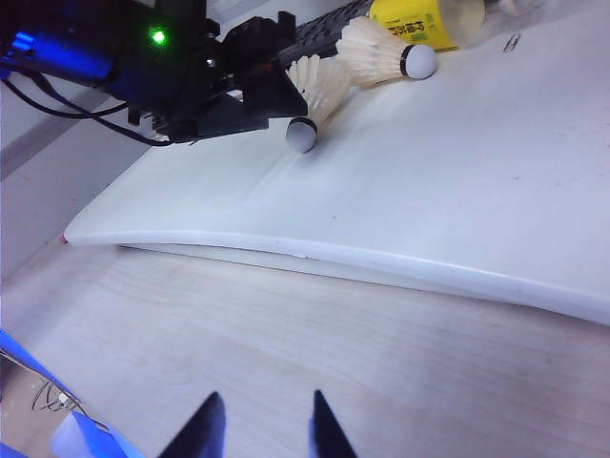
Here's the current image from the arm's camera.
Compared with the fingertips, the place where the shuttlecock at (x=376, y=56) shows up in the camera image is higher.
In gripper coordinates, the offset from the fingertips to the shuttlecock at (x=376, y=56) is 2.3 in to the right, 0.4 in up and 13.3 in forward.
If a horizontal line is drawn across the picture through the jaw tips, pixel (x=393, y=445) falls below it.
